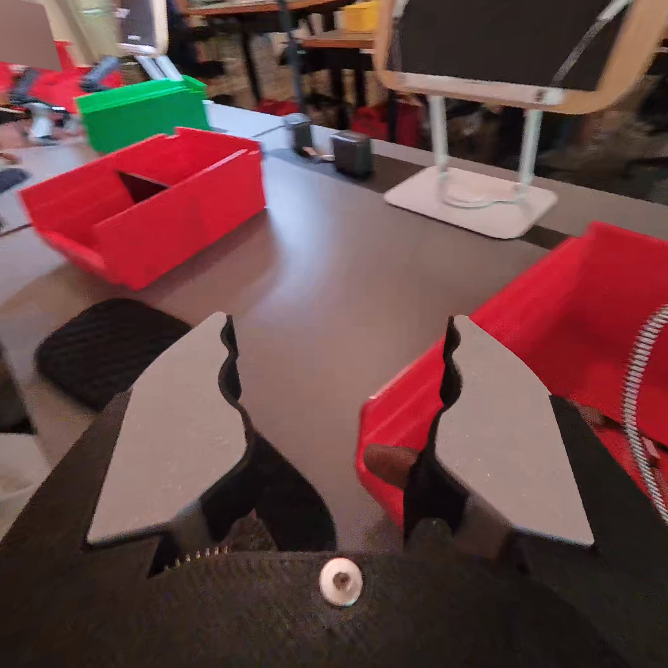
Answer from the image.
farther from camera: point 248,46 or the divided red bin near 173,215?
A: the divided red bin near 173,215
B: point 248,46
B: point 248,46
What's the camera's distance to point 77,394?
A: 20.8 cm
B: 35.2 cm
B: 35.2 cm
What's the range from the camera to the white stand near 472,201?
A: 113.3 cm
B: 54.2 cm
B: 54.2 cm
Estimate the depth separation of the green bin near 141,113 relative to the black mat near 109,348.
A: 30.5 cm
B: 44.4 cm
B: 44.4 cm
